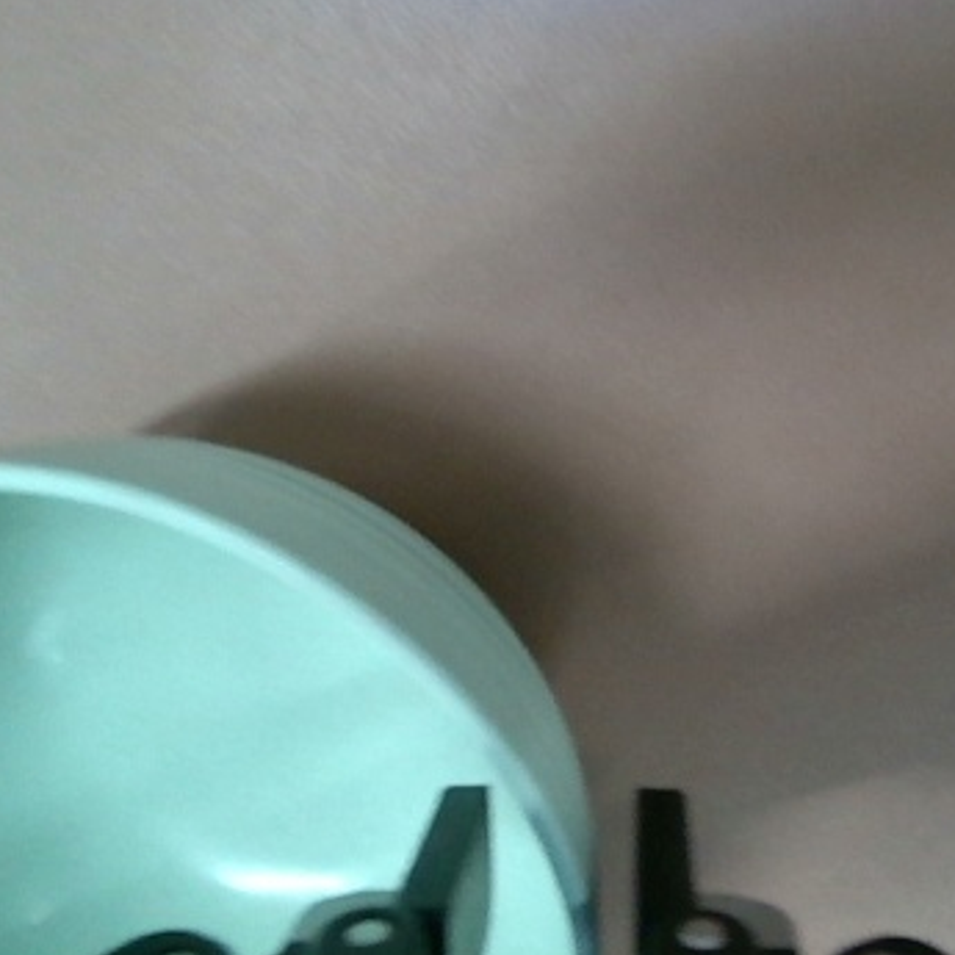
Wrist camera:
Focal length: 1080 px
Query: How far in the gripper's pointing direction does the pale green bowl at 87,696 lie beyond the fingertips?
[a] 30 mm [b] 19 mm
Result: a
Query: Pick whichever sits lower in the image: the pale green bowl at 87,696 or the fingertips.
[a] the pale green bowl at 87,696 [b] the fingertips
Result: b
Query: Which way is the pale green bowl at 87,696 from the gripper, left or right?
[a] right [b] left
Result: b
